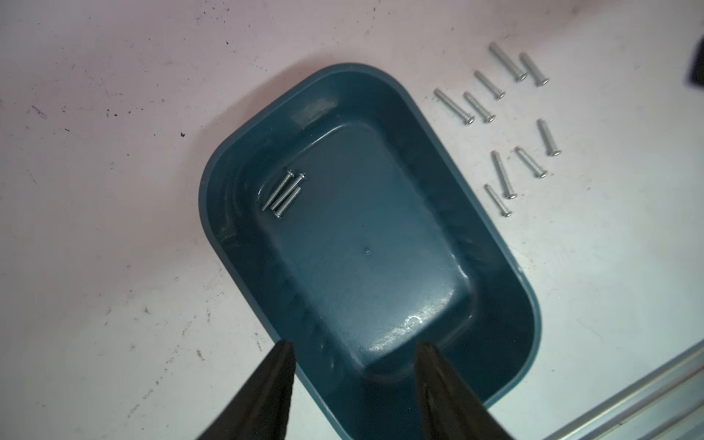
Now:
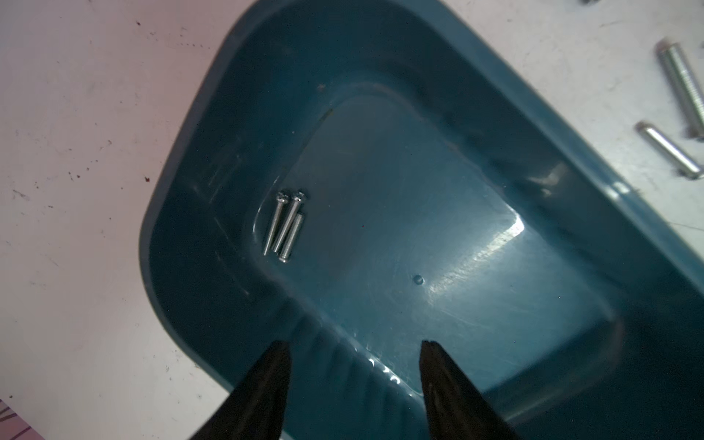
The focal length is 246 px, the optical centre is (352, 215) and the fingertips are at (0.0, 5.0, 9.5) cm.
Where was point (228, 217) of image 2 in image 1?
[247, 176]
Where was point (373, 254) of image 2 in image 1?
[341, 227]
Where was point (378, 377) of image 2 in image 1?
[323, 324]
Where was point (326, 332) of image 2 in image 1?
[293, 280]
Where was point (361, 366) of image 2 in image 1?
[313, 313]
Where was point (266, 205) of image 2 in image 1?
[277, 174]
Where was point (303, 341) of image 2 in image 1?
[275, 278]
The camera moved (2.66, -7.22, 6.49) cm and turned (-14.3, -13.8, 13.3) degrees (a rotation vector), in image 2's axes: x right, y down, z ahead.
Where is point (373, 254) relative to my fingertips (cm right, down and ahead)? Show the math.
In image 1: (341, 227)
Lens distortion: small
Without the rotation = (341, 227) rotated by (14.3, 13.8, -13.3) degrees = (397, 160)
Shift in y = 160 - 254 = -94 px
Pixels from centre = 160 - 215 = -55 px
Depth = (focal length × move down - pixels from centre × move ahead) / shift = (246 × (-7.22) - (-55) × 6.49) / (-94) = (-1776.12 - (-356.95)) / (-94) = -1419.17 / (-94) = 15.1 cm
Right of the camera ≈ 1.3 cm
Down from the camera ≈ 2.2 cm
Offset = (right, down, depth) - fingertips = (1.3, 2.2, 15.1) - (0.0, 5.0, 9.5) = (1.3, -2.8, 5.6) cm
If I closed now, would that point be between the fingertips? no
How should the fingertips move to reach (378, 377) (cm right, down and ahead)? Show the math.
In image 1: (323, 324)
Lens distortion: small
Without the rotation = (323, 324) rotated by (14.3, 13.8, -13.3) degrees = (400, 254)
Shift in y = 254 - 377 = -123 px
Pixels from centre = 254 - 215 = 39 px
Depth = (focal length × move down - pixels from centre × move ahead) / shift = (246 × (-7.22) - 39 × 6.49) / (-123) = (-1776.12 - 253.11) / (-123) = -2029.23 / (-123) = 16.5 cm
Right of the camera ≈ 1.8 cm
Down from the camera ≈ 10.2 cm
Offset = (right, down, depth) - fingertips = (1.8, 10.2, 16.5) - (0.0, 5.0, 9.5) = (1.8, 5.2, 7.0) cm
If I closed now, would that point be between the fingertips? no
